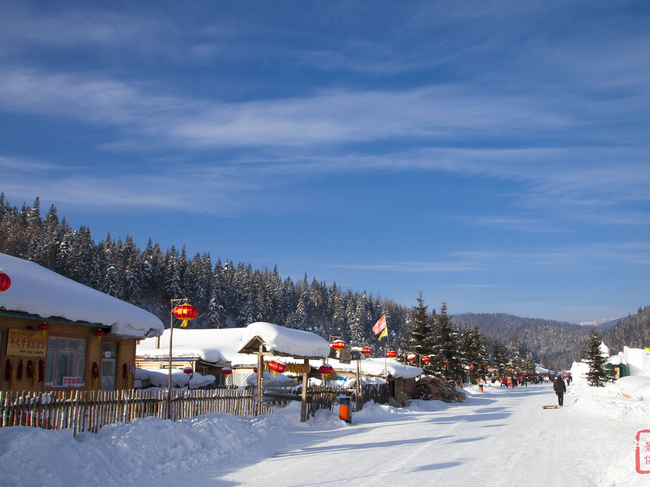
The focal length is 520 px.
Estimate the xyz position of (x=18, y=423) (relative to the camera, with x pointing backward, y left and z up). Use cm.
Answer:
(-955, 554, -327)

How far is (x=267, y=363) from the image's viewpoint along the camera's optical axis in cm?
2144

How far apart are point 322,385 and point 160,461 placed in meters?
14.1

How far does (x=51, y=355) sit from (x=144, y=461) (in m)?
8.58

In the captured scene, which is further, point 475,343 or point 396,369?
point 475,343

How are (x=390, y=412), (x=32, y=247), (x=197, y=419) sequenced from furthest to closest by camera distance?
(x=32, y=247) > (x=390, y=412) > (x=197, y=419)

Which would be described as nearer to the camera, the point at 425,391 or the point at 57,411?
the point at 57,411

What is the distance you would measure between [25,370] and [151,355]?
17.0 metres

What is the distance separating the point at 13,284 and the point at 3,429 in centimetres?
732

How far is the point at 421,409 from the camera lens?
94.4 feet

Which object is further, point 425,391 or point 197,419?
point 425,391

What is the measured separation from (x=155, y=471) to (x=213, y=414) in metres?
4.72

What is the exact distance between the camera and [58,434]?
942cm

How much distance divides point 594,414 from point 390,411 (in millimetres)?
9652

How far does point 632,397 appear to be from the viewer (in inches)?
1146

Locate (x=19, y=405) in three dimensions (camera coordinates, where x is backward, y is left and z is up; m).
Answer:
(-9.62, 5.57, -2.97)

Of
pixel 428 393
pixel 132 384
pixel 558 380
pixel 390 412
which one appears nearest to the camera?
pixel 132 384

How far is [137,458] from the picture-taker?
9.96 meters

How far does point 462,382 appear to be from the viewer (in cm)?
5517

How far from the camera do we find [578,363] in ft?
258

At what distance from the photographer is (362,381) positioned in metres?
26.2

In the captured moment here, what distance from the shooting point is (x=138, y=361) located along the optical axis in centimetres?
3319

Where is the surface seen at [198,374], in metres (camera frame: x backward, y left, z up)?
(-27.27, 6.59, -6.84)
